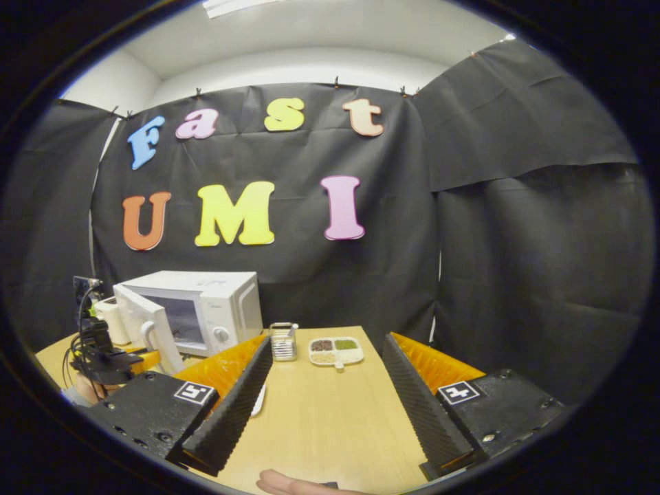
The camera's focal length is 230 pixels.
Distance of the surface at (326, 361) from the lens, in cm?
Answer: The z-distance from the camera to the surface at (326, 361) is 55.6 centimetres.
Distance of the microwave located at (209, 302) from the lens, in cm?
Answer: The z-distance from the camera to the microwave located at (209, 302) is 47.5 centimetres.
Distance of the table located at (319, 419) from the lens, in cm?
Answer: The z-distance from the camera to the table located at (319, 419) is 30.6 centimetres.
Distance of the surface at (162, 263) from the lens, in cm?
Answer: The z-distance from the camera to the surface at (162, 263) is 79.1 centimetres.
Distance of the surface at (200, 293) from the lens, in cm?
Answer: The z-distance from the camera to the surface at (200, 293) is 48.8 centimetres.
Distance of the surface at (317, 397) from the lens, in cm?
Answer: The z-distance from the camera to the surface at (317, 397) is 39.2 centimetres.
